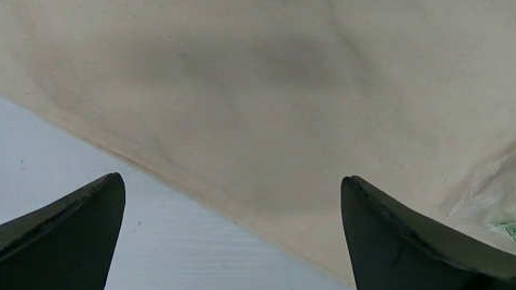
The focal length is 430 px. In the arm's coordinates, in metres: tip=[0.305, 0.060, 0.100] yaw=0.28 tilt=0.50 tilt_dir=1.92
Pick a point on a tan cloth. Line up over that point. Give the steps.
Tan cloth: pixel (267, 34)
Spot straight below the gripper: (247, 105)
Gap right in the picture: about 0.010 m
Gap up in the picture: about 0.038 m
Picture right, in the arm's axes = (cos(yaw), sin(yaw)) = (cos(0.28), sin(0.28)) = (0.961, 0.276)
Picture up, in the arm's axes = (-sin(yaw), cos(yaw)) = (-0.276, 0.961)
Move = gap right * picture right + gap up * picture up = 0.010 * (0.961, 0.276) + 0.038 * (-0.276, 0.961) = (-0.001, 0.039) m
Goal = tip + move = (0.305, 0.060) + (-0.001, 0.039) = (0.304, 0.099) m
Length of the move = sqrt((-0.001)^2 + 0.039^2) = 0.039 m
Lined up before the move (within 0.02 m)? 0.039 >= 0.02, so no
